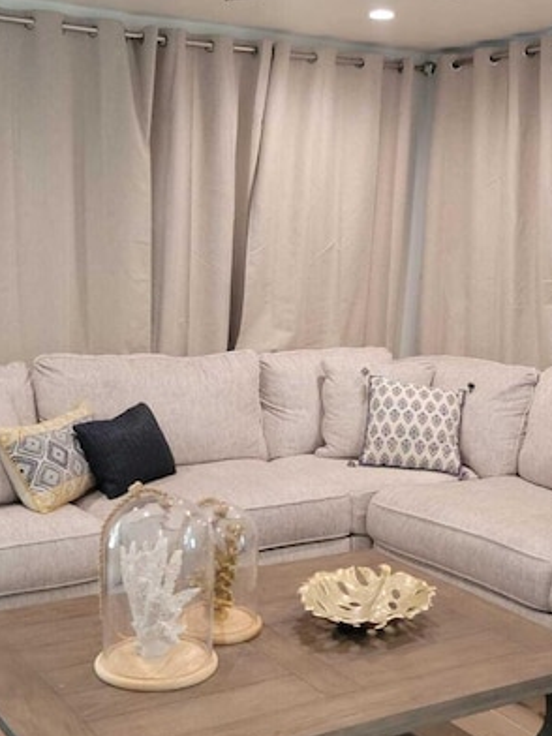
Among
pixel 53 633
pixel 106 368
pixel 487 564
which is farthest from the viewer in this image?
pixel 106 368

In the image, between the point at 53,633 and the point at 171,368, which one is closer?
the point at 53,633

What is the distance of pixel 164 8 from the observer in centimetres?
460

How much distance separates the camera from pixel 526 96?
4940 mm

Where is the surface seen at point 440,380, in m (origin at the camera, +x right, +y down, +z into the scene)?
(0.73, 0.05, 4.66)

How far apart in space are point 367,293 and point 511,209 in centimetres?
91

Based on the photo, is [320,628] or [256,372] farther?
[256,372]

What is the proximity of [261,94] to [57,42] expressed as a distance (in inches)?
39.4

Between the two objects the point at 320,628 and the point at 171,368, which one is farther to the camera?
the point at 171,368

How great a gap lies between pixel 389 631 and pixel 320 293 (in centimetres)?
284

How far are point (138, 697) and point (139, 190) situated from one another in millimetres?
2926

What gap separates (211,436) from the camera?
4.40 metres

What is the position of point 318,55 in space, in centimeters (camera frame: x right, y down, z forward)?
(21, -155, 515)

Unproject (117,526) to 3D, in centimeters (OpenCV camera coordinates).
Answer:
(-36, 36, 245)

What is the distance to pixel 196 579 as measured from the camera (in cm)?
240

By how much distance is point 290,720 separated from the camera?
86.0 inches

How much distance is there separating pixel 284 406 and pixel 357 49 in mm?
1955

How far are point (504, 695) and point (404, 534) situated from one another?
1503 millimetres

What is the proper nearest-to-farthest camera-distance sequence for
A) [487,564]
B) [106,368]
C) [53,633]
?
[53,633] < [487,564] < [106,368]

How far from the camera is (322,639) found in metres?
2.62

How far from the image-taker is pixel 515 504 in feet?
12.5

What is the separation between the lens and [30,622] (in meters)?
2.69

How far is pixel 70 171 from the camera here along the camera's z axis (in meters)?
4.68
